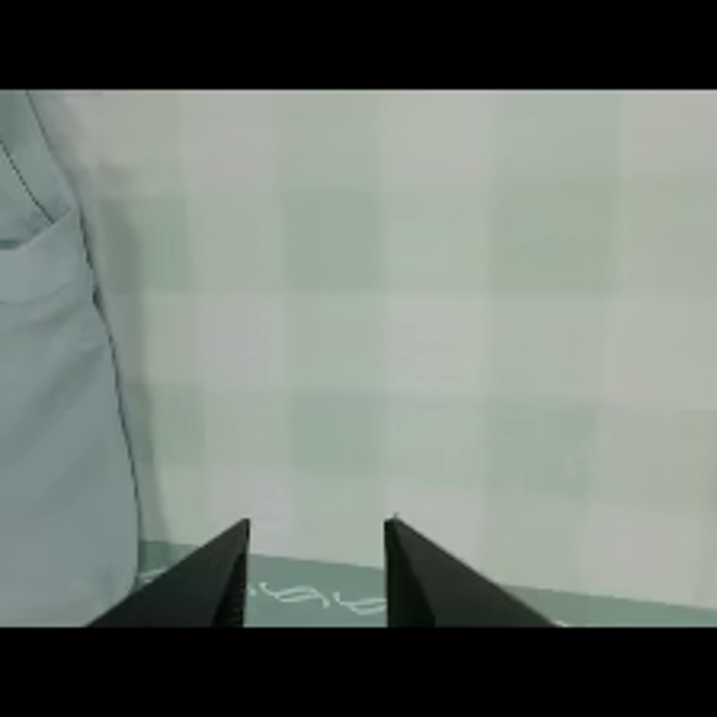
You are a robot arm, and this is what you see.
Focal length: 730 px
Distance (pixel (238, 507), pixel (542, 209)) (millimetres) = 178
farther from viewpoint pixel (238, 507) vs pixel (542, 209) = pixel (238, 507)
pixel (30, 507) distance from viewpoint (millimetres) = 365
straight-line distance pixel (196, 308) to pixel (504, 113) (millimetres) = 140
